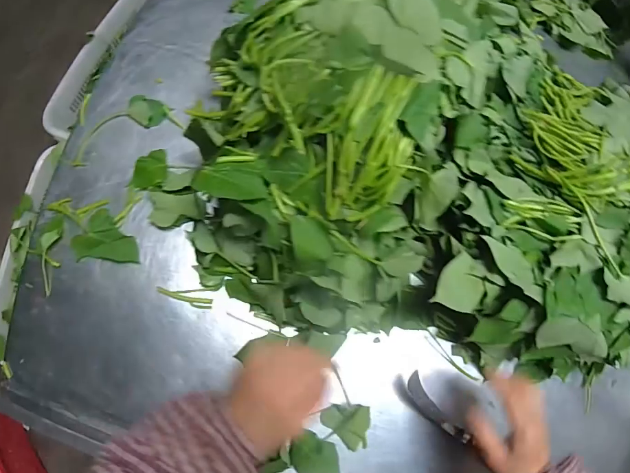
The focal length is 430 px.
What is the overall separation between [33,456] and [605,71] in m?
1.849

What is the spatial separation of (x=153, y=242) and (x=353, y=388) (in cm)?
30.0

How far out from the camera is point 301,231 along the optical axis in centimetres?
38.2

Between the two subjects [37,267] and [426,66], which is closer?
[426,66]

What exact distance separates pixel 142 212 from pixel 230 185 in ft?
0.504

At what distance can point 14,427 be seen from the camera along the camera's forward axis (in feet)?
3.296

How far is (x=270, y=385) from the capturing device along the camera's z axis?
1.121ft

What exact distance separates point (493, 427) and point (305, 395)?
0.188 metres

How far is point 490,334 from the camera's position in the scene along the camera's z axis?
0.412 m

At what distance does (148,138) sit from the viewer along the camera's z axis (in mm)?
520

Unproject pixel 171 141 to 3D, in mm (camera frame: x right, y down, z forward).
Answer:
(-185, -126, 516)

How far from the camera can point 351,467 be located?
464 mm

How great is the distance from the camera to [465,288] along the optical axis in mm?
391

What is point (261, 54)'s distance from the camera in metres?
0.380

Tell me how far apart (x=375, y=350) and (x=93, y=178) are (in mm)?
422

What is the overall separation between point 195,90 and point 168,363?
349mm

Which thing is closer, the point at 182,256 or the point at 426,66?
the point at 426,66

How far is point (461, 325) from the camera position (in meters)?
0.505

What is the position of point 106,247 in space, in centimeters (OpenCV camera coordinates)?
(-25.3, 0.4, 47.1)

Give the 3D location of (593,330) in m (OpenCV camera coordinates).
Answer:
(0.297, 0.090, 0.373)
